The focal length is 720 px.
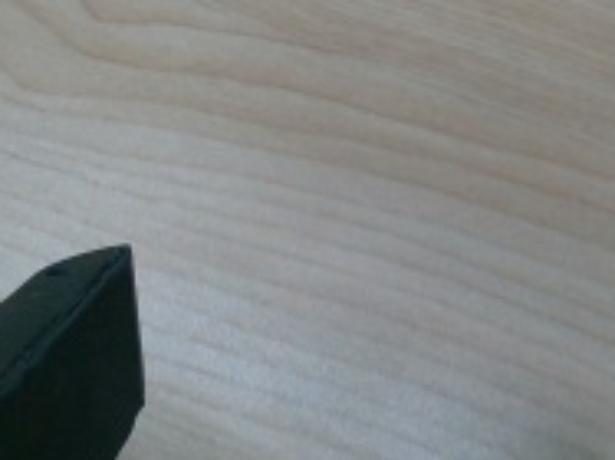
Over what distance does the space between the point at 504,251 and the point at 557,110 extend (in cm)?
3.9

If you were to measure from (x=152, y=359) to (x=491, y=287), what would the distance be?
67 mm

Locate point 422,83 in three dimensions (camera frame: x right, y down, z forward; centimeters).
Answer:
(2.7, -3.4, 16.3)

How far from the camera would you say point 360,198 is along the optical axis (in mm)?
150

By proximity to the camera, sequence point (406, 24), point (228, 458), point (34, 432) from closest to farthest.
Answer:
point (34, 432)
point (228, 458)
point (406, 24)

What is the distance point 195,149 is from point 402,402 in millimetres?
70

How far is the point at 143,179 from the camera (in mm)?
155

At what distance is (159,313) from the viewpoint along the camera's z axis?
141 mm

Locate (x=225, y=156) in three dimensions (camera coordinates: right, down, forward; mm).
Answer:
(-17, -16, 157)

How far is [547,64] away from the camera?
164 mm

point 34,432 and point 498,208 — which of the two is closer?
point 34,432

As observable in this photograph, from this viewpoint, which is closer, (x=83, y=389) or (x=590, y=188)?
(x=83, y=389)

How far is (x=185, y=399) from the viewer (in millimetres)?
133

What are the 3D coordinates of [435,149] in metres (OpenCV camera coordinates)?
(0.028, -0.018, 0.154)

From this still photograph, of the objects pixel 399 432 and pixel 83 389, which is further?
pixel 399 432

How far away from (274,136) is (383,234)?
0.110 feet

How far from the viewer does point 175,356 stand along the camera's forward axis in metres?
0.137

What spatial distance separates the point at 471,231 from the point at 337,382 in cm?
4.2

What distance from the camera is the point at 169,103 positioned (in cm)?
16.4

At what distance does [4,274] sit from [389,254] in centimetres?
7.7

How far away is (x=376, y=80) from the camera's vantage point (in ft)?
0.538

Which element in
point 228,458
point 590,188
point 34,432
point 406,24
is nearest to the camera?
point 34,432

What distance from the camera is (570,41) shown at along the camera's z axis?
16.6 centimetres
